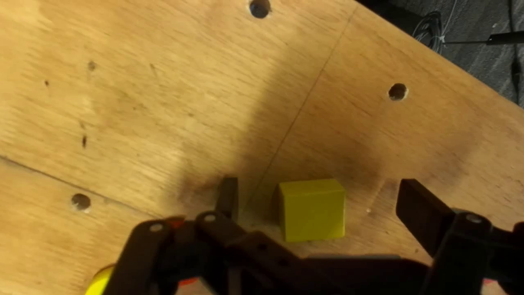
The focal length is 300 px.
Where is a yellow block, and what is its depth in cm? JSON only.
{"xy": [312, 215], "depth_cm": 14.4}
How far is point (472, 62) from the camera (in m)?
1.000
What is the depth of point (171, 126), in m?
0.140
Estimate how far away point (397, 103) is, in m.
0.147
